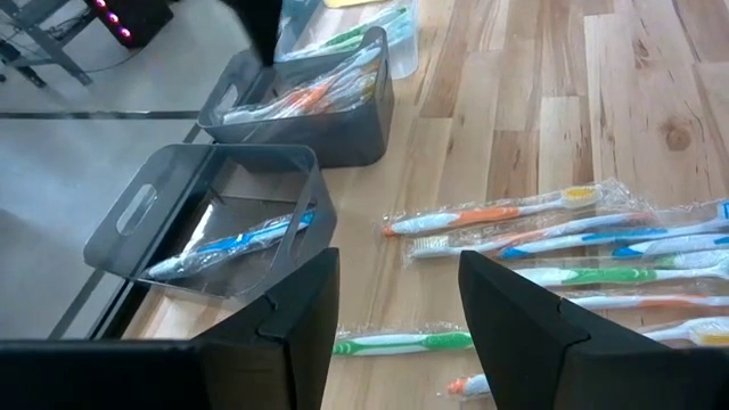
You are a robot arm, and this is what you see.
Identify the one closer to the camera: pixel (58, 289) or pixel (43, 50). Going with pixel (58, 289).
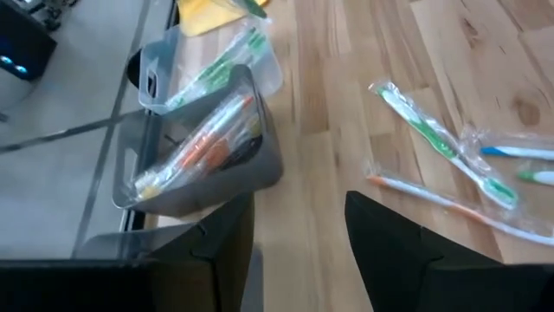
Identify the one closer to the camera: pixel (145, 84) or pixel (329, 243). Going with pixel (329, 243).
